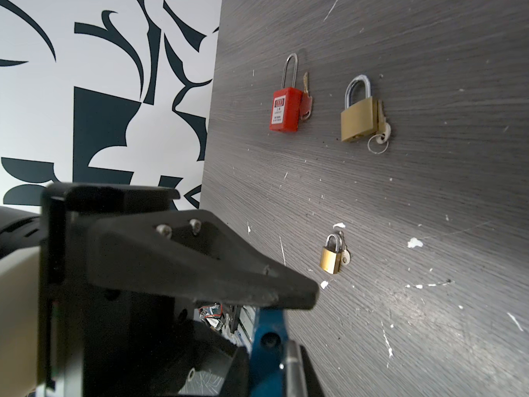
the key at (307, 101) distance along gripper axis: 26.4 centimeters
the big brass lock at (357, 116) distance along gripper axis: 17.5 centimeters
the small brass lock at (331, 255) distance along gripper axis: 14.2 centimeters
the red lock at (285, 109) distance along gripper axis: 26.7 centimeters
side shift to align with the blue lock at (270, 328): right by 0.1 centimeters
planar fingertip move to the big brass lock at (357, 116): right by 7.9 centimeters, up by 5.4 centimeters
the key at (307, 101) up/down from approach axis (gripper frame): up by 5.7 centimeters
the small brass lock at (331, 255) lateral offset from jaws: right by 6.1 centimeters
